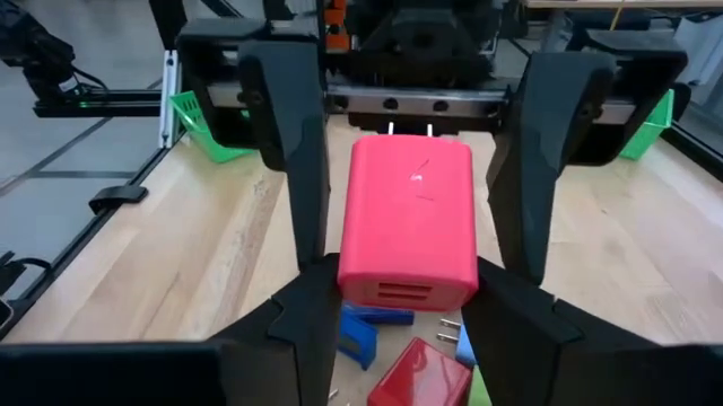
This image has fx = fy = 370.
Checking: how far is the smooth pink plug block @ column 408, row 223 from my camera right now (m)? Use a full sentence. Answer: The smooth pink plug block @ column 408, row 223 has a depth from the camera of 0.080 meters.
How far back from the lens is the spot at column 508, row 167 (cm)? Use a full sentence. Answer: The spot at column 508, row 167 has a depth from the camera of 12.3 centimeters.
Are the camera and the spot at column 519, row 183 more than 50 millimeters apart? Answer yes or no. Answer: Yes.
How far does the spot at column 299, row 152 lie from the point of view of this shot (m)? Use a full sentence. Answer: The estimated depth of the spot at column 299, row 152 from the camera is 0.111 meters.
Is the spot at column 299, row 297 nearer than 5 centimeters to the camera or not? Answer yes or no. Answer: No.
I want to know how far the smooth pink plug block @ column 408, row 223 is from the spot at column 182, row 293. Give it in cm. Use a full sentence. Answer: The spot at column 182, row 293 lies at a distance from the smooth pink plug block @ column 408, row 223 of about 30.5 centimeters.
